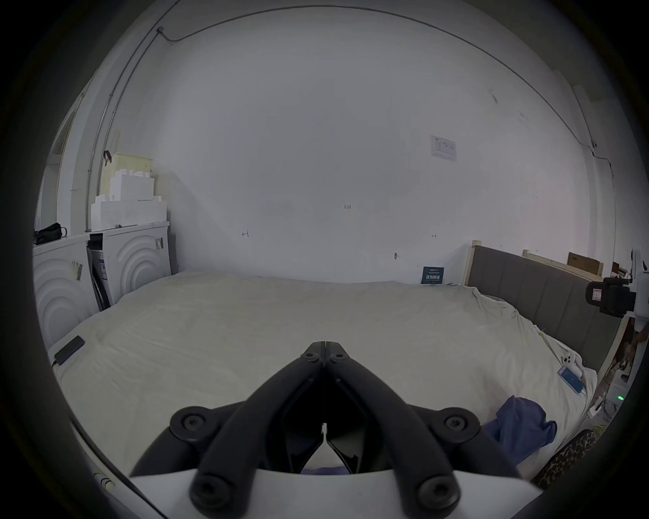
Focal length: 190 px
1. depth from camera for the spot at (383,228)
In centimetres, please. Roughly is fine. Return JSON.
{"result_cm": 116}
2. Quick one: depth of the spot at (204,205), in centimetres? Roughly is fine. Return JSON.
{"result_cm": 114}
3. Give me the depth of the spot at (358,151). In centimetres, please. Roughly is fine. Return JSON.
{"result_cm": 106}
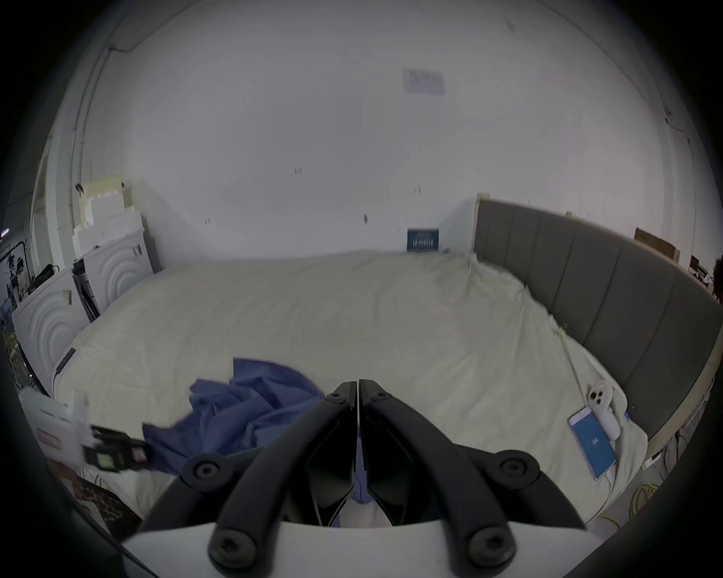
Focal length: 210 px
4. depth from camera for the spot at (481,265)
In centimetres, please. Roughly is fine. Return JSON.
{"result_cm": 80}
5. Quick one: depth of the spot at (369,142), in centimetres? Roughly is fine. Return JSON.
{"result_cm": 91}
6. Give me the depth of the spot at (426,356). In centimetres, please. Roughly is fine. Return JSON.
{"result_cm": 42}
